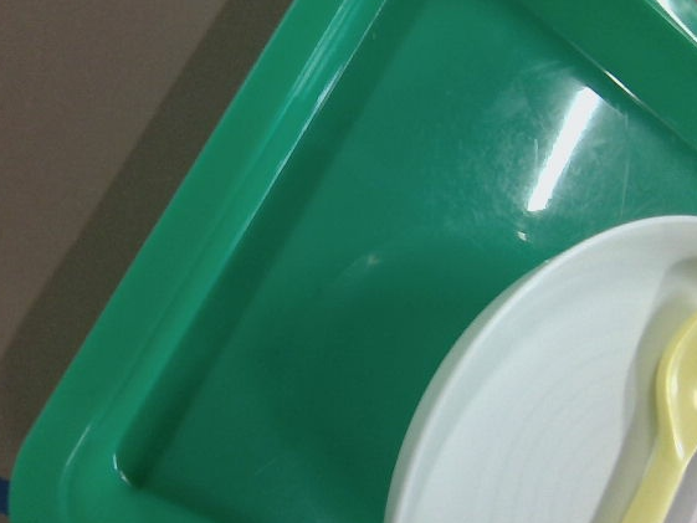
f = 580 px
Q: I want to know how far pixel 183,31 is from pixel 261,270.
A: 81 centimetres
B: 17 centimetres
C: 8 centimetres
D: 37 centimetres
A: C: 8 centimetres
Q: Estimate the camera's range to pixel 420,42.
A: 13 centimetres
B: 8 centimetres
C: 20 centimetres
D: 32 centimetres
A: C: 20 centimetres
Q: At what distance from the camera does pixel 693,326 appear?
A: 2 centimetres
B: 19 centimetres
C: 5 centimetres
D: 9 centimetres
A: B: 19 centimetres
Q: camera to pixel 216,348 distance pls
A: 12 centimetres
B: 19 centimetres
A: B: 19 centimetres
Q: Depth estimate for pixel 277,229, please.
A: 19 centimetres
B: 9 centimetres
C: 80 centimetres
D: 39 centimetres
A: A: 19 centimetres
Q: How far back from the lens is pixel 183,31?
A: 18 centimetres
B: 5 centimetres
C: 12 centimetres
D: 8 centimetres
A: A: 18 centimetres
